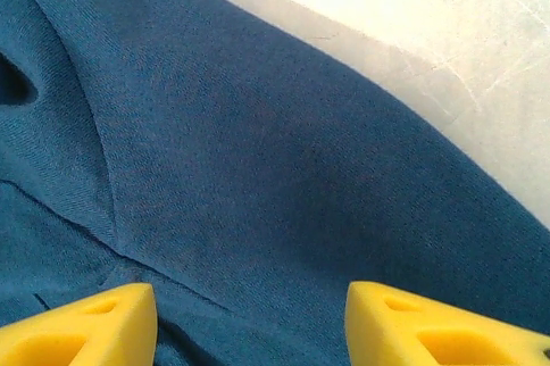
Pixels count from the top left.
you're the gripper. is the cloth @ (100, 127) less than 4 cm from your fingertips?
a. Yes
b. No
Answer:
b.
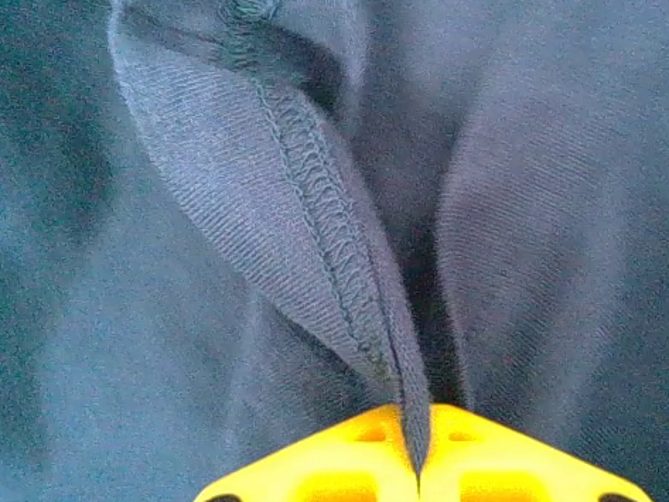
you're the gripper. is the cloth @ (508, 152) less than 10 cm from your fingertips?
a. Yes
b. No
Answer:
a.
